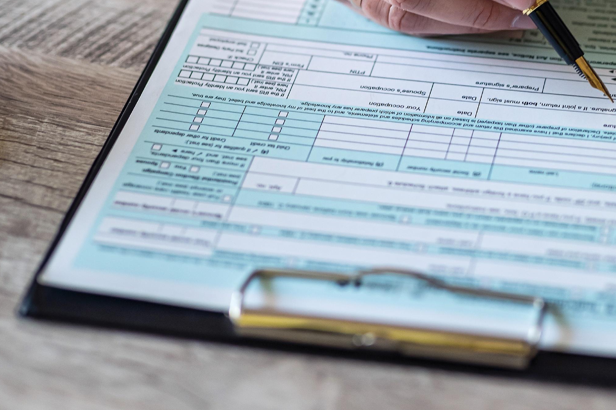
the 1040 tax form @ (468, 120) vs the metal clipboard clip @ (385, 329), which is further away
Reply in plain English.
The farther one is the 1040 tax form.
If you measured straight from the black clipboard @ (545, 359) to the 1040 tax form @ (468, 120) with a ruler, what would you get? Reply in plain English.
96 millimetres
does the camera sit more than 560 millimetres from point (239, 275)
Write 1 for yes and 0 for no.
0
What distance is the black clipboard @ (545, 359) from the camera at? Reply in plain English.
Depth: 387 millimetres.
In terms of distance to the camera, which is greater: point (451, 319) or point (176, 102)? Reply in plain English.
It's point (176, 102).
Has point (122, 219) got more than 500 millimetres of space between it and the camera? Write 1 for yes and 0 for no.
0
